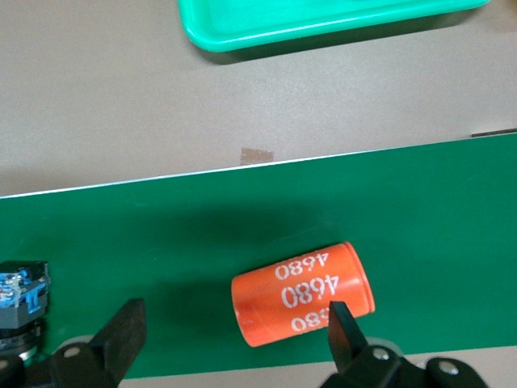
If the end effector wanted to touch the green tray at column 218, row 24, how should it shift along each of its own axes?

left: 0.024m, then up: 0.193m, then forward: 0.126m

